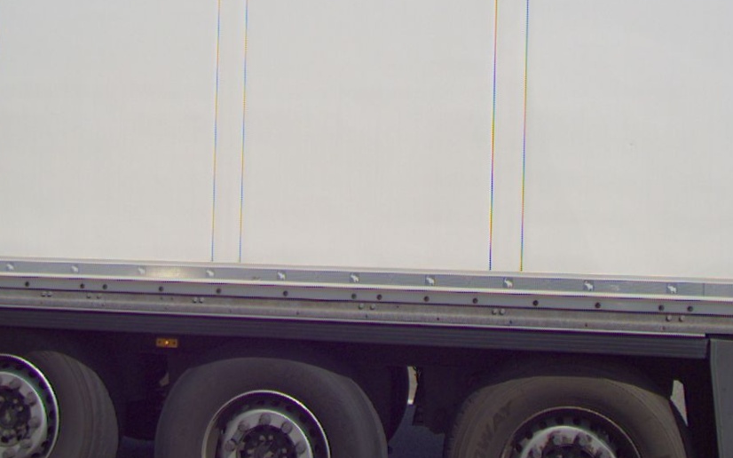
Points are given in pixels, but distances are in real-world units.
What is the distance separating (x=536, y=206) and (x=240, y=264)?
1.36 meters

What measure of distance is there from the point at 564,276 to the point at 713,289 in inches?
22.3

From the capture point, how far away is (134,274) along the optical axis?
160 inches

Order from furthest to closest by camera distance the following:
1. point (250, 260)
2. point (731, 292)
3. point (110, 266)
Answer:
point (250, 260)
point (110, 266)
point (731, 292)

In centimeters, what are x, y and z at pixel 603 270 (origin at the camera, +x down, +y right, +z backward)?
(18, 105, -401)

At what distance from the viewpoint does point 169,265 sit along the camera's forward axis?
151 inches

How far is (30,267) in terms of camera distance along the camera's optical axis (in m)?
3.95

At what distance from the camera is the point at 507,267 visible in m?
4.09

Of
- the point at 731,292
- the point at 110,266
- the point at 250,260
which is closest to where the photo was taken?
the point at 731,292

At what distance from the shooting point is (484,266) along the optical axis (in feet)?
13.4

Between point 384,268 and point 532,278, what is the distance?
60 cm

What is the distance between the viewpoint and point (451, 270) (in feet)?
13.3

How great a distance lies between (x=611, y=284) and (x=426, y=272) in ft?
2.43

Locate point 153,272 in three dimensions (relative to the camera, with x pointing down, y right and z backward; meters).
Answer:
(0.19, -0.97, -3.92)

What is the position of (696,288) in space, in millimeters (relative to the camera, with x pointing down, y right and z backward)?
(227, 1290, -3587)

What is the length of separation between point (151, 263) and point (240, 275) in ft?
1.32

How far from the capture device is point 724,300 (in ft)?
12.9

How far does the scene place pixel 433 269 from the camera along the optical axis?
3714 mm

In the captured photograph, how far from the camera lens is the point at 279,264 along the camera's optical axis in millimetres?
3800

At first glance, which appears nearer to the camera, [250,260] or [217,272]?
[217,272]

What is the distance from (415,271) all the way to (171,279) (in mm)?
1246

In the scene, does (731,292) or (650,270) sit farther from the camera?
(650,270)
